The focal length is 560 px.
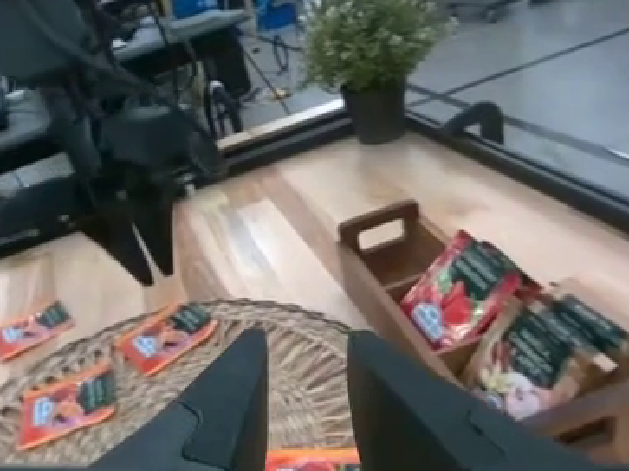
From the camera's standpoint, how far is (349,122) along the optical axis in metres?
0.81

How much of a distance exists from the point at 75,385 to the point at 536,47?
3.88 meters

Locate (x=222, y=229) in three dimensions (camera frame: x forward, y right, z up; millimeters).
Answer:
(641, -107, 7)

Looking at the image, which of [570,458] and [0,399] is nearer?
[570,458]

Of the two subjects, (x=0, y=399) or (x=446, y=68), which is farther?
(x=446, y=68)

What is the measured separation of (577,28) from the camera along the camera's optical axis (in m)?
3.88

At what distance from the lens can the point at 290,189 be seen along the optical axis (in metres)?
0.70

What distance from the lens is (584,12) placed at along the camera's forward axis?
4.17 meters

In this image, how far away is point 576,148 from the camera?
2.55 m

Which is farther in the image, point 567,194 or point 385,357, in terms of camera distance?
point 567,194

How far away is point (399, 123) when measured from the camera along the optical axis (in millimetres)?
758

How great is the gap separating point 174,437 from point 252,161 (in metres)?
0.73

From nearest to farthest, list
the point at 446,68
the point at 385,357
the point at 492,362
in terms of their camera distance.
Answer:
the point at 385,357 < the point at 492,362 < the point at 446,68

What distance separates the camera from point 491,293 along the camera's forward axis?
1.160ft

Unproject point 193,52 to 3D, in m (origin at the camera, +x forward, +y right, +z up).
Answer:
(1.185, -0.259, 0.388)

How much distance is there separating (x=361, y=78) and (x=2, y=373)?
50.5cm

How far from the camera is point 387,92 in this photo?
2.360ft

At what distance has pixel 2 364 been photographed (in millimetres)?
486

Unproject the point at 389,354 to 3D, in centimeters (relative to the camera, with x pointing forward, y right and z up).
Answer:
(9.5, 1.2, -2.0)

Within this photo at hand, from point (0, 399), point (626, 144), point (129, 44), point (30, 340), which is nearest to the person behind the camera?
point (0, 399)

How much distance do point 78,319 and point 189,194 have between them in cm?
26.9

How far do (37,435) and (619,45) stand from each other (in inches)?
154.41

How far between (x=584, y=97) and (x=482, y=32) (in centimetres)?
158.6
